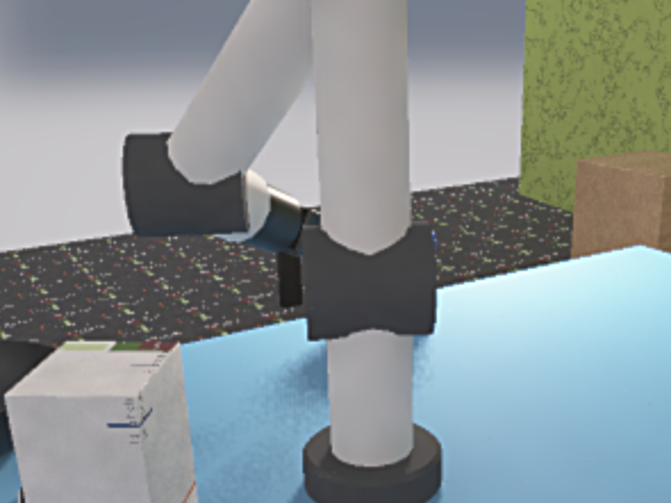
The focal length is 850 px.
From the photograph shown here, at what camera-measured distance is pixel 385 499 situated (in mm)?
645

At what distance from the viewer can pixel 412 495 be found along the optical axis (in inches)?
25.68

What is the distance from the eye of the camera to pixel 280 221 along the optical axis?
822 millimetres

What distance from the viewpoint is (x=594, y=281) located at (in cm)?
121.0

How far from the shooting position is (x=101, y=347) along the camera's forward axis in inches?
19.95

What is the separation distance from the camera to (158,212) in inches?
28.64

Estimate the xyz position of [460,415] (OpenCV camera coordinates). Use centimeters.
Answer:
(12.3, 16.0, 81.9)

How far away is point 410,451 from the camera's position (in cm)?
68.3

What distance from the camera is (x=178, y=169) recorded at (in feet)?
2.360

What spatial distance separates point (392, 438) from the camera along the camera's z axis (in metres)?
0.661

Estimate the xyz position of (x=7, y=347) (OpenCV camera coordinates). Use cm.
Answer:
(-33.0, 9.8, 87.9)
